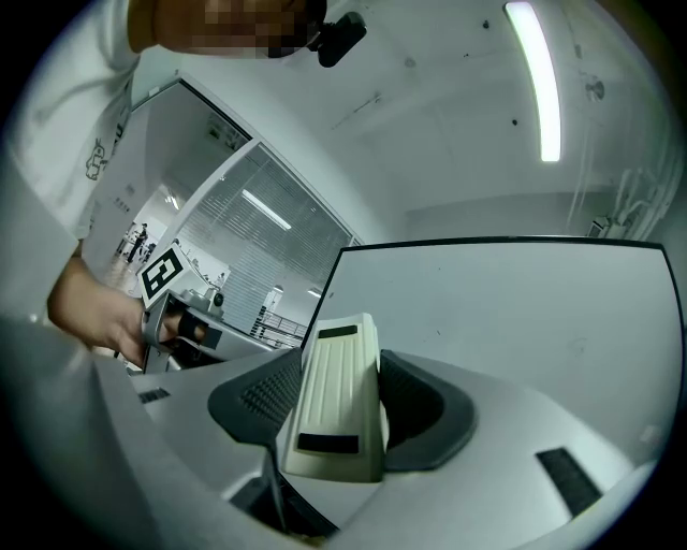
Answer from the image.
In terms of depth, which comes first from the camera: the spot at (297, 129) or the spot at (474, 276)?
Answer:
The spot at (474, 276).
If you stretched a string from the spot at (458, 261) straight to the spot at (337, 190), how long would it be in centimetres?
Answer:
About 153.1 cm.
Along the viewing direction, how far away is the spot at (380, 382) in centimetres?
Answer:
About 8.7 cm.
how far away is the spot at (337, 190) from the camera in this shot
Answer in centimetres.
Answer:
About 158.9 cm.
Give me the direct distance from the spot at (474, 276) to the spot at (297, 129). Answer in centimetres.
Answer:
About 182.5 cm.
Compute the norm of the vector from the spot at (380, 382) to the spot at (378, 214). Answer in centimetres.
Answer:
About 228.5 cm.
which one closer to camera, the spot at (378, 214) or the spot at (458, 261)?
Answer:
The spot at (458, 261).
